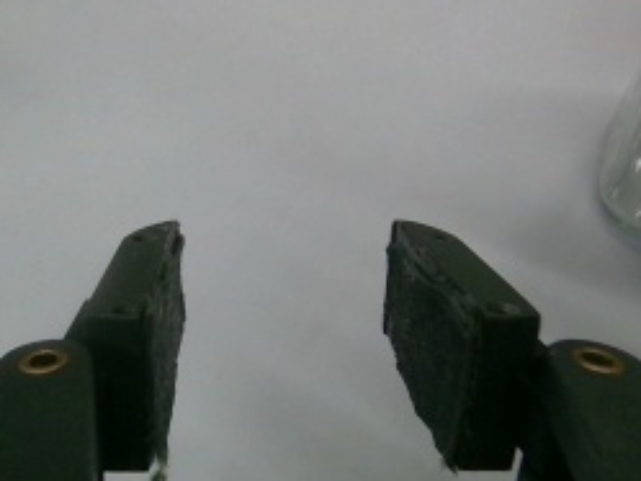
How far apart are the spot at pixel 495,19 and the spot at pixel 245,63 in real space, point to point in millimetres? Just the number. 108
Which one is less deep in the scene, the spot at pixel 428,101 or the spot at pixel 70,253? spot at pixel 70,253
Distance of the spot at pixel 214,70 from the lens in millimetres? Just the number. 242
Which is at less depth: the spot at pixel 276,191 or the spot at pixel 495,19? spot at pixel 276,191
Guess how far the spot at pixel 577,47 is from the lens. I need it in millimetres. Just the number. 233
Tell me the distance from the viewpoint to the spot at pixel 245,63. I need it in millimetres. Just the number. 243
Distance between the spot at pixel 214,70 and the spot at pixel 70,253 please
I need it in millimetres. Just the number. 105
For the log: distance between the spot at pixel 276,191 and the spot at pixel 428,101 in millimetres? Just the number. 70
